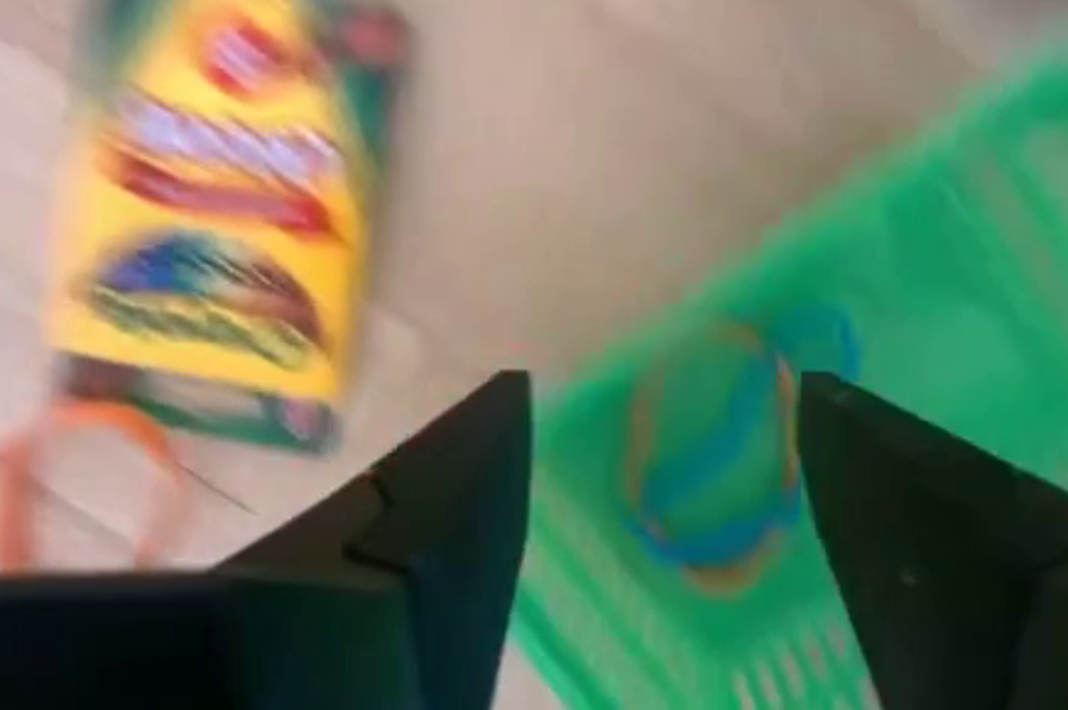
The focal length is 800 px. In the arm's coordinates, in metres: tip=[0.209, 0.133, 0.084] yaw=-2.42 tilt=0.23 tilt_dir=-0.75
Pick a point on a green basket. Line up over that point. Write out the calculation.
Green basket: pixel (998, 253)
Where the gripper would land: (651, 294)
Offset right in the image ≈ 0.088 m
Offset up in the image ≈ 0.011 m
Image right, in the arm's axes = (cos(yaw), sin(yaw)) = (cos(-2.42), sin(-2.42)) = (-0.751, -0.661)
Image up, in the arm's axes = (-sin(yaw), cos(yaw)) = (0.661, -0.751)
Move = offset right × image right + offset up × image up = 0.088 × (-0.751, -0.661) + 0.011 × (0.661, -0.751) = (-0.059, -0.066) m
New position = tip + move = (0.209, 0.133) + (-0.059, -0.066) = (0.150, 0.067) m
Length of the move = √((-0.059)² + (-0.066)²) = 0.089 m
Already lined up (within 0.02 m)? 0.089 ≥ 0.02, so no
